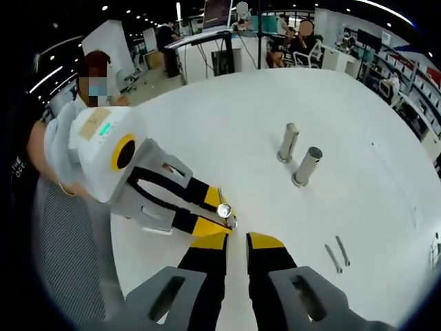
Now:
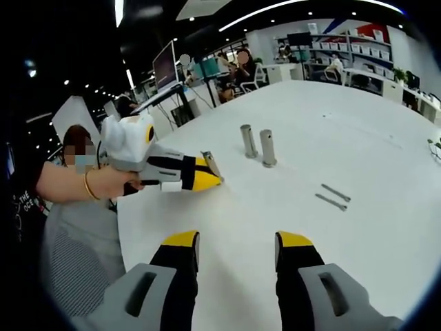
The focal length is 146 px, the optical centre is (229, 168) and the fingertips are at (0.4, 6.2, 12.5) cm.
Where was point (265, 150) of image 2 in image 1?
[303, 167]
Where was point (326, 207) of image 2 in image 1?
[327, 263]
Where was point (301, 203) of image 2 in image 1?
[308, 249]
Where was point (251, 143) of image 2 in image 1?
[291, 146]
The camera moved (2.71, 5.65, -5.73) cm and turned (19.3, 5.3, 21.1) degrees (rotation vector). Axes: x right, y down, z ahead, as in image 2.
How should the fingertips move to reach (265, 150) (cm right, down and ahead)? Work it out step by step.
In image 1: (303, 167)
Lens distortion: small
With the camera's turn undone = (303, 167) rotated by (-19.3, -5.3, -21.1) degrees = (292, 191)
Shift in y = 191 - 150 = 41 px
Pixels from centre = 191 - 168 = 23 px
Depth = (focal length * move down - pixels from centre * move ahead) / shift = (146 * 5.65 - 23 * (-5.73)) / 41 = (824.9 - (-131.79)) / 41 = 956.69 / 41 = 23.3 cm
Right of the camera = (x - centre x) * depth / focal length = (265 - 229) * 23.3 / 146 = 5.7 cm
Down from the camera = (y - centre y) * depth / focal length = (150 - 168) * 23.3 / 146 = -2.9 cm
From the fingertips = (right, down, depth) - fingertips = (5.7, -2.9, 23.3) - (0.4, 6.2, 12.5) = (5.3, -9.1, 10.8) cm
Would closing now pinch that exact spot? no
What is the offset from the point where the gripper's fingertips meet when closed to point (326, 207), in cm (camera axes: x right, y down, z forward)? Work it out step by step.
In image 1: (327, 263)
Lens distortion: too large to triangulate
Depth by eye: about 16.0 cm
Right of the camera: about 12.9 cm
Down from the camera: about 5.2 cm
From the fingertips = (right, down, depth) - fingertips = (12.9, 5.2, 16.0) - (0.4, 6.2, 12.5) = (12.5, -1.0, 3.5) cm
Would closing now pinch that exact spot? no
